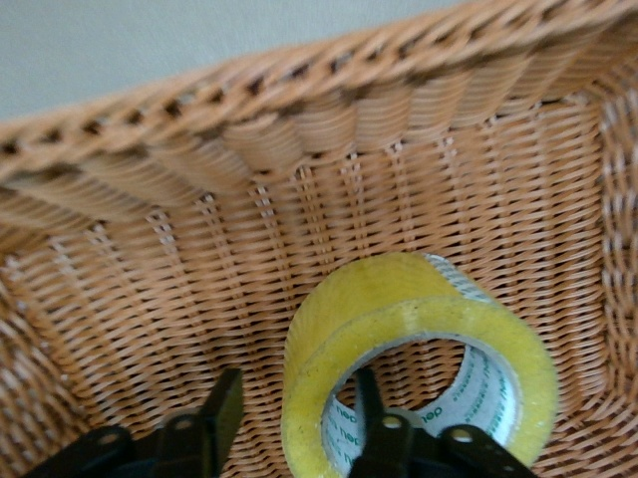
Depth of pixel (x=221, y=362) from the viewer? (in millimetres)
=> About 190 millimetres from the camera.
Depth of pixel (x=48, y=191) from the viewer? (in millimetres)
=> About 125 millimetres from the camera.
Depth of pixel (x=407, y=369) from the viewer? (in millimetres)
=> About 202 millimetres from the camera.
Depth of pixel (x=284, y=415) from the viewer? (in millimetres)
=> About 143 millimetres from the camera.
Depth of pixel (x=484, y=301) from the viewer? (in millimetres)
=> About 137 millimetres from the camera.
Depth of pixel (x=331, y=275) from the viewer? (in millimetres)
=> About 180 millimetres from the camera.
